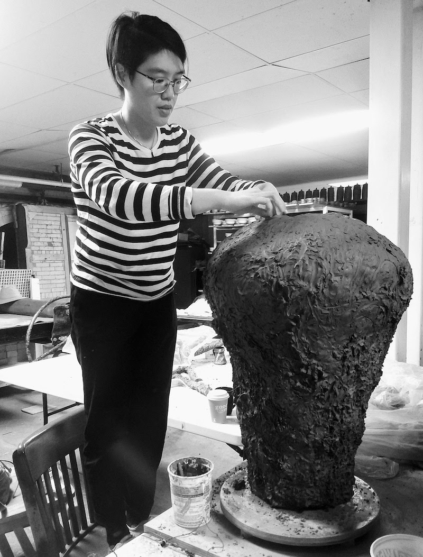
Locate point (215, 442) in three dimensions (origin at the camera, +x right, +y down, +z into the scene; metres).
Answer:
(0.03, 1.17, 3.11)

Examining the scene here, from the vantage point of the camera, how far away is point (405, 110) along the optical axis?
2.36m

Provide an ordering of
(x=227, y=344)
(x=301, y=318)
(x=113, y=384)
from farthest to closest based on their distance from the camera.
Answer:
(x=113, y=384), (x=227, y=344), (x=301, y=318)

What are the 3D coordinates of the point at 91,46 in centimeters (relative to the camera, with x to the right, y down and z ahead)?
(-80, -155, 292)

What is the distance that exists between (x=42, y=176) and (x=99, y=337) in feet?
21.2

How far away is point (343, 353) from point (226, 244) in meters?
0.36

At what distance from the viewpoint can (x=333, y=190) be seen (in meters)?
7.23

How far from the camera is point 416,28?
9.07 ft

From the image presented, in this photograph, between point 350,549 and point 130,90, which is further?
point 130,90

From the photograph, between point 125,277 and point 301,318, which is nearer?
point 301,318

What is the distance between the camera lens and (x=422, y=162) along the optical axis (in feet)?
9.12

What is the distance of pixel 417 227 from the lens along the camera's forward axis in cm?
282

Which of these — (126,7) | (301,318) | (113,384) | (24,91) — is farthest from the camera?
(24,91)

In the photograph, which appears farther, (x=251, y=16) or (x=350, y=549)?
(x=251, y=16)

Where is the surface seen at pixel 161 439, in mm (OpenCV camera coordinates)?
(-158, 503, 1358)

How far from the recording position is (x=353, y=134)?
489 cm

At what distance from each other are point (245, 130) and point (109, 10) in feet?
8.42

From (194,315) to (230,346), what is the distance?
9.55 feet

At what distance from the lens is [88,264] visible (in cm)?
119

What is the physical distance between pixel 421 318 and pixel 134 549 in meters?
2.44

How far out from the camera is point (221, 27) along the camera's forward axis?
2.68 m

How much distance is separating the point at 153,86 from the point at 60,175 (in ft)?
20.7

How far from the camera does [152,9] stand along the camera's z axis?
2.51 m
